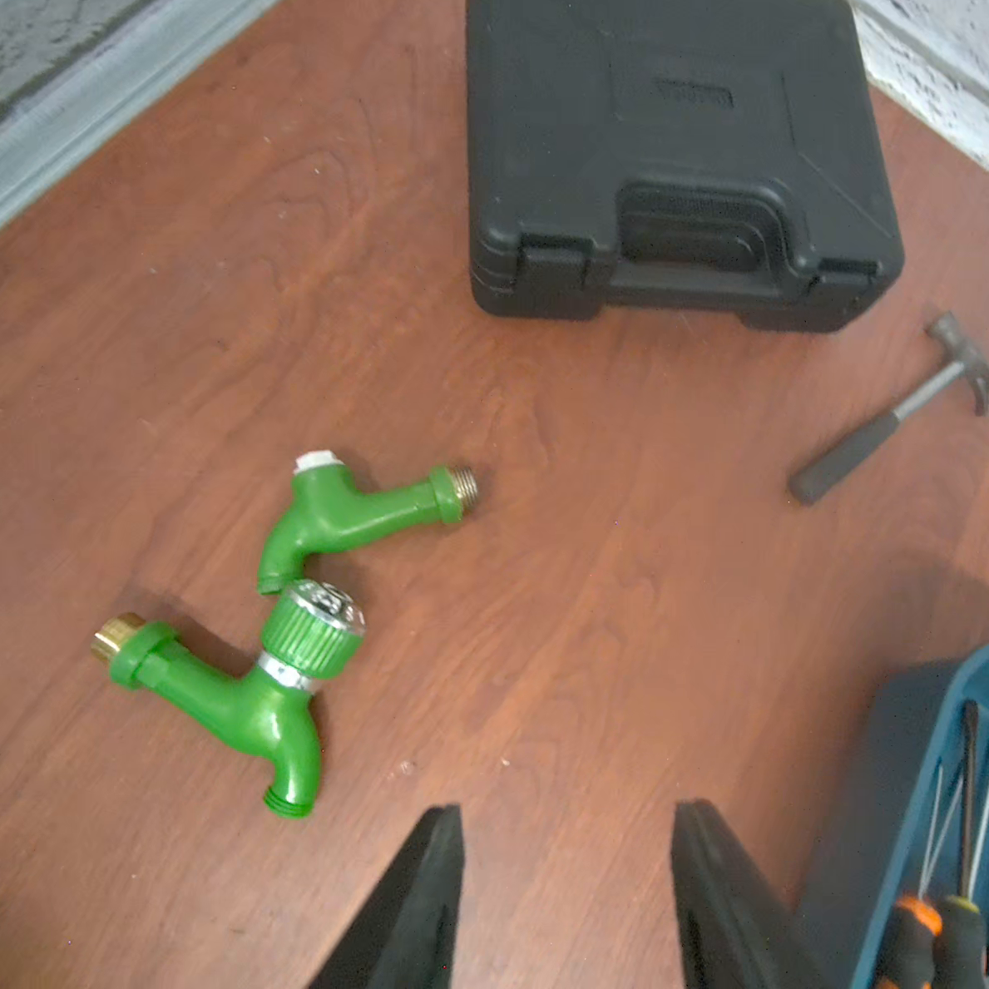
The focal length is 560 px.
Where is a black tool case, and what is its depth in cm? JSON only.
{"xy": [674, 151], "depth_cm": 28.9}
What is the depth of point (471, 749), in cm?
26.7
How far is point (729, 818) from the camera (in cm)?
28.2
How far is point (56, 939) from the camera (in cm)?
22.3
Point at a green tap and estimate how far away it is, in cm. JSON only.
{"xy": [336, 519], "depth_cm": 25.8}
